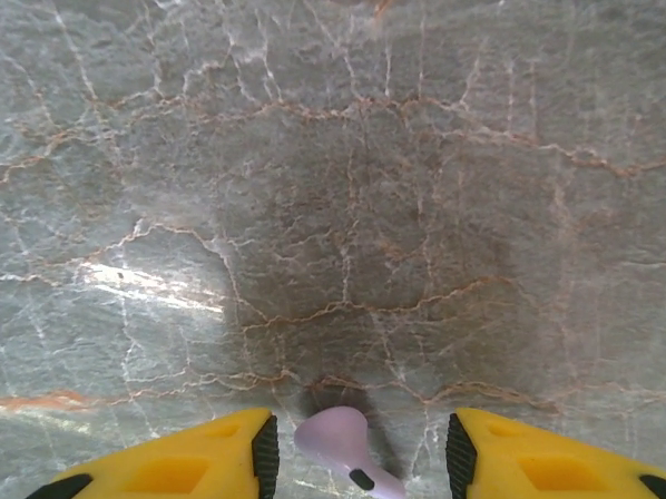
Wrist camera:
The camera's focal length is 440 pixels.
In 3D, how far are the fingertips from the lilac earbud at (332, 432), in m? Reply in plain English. Straight-line range from the fingertips to the lilac earbud at (332, 432): 0.007 m.
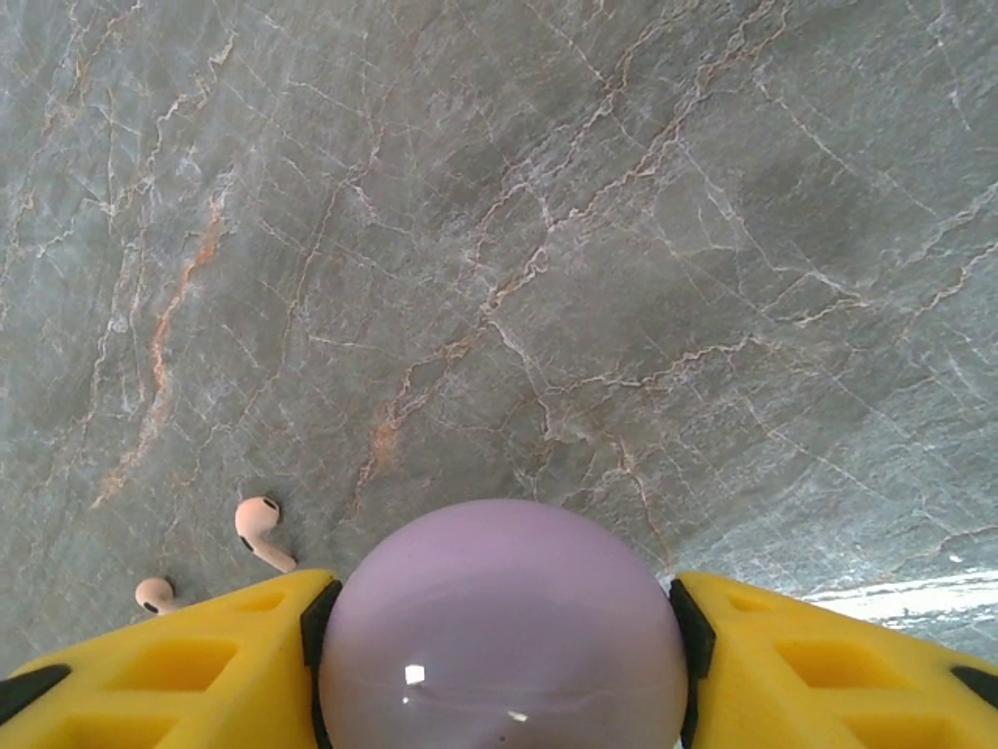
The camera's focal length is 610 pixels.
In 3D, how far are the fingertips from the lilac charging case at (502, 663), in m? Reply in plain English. Straight-line range from the fingertips to the lilac charging case at (502, 663): 0.020 m.
